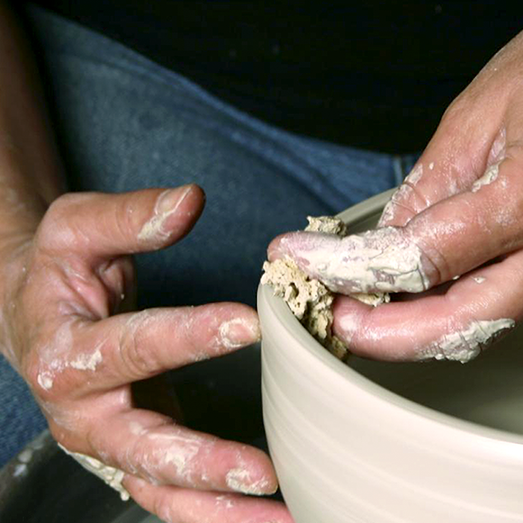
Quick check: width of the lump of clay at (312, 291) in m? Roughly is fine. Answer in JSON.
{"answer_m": 0.04}

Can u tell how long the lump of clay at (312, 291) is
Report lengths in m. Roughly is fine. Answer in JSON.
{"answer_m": 0.05}

